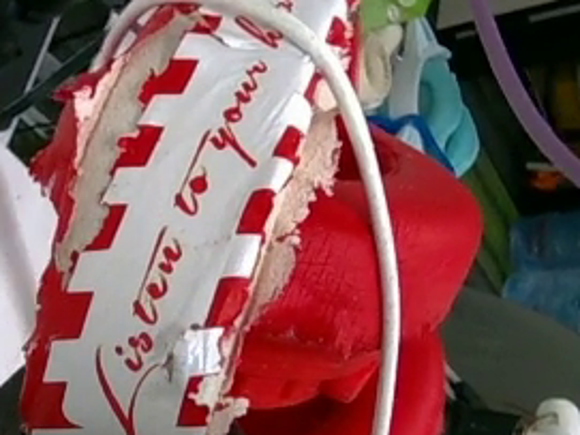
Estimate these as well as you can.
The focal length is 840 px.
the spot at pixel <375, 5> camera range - 31.0 inches.
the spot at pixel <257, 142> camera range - 4.3 inches.
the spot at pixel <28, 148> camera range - 19.0 inches.
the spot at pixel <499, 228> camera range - 165.0 inches.
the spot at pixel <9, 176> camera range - 18.4 inches.
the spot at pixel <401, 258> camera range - 5.3 inches.
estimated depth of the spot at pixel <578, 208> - 168.9 inches.
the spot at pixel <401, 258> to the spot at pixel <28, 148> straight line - 15.4 inches.
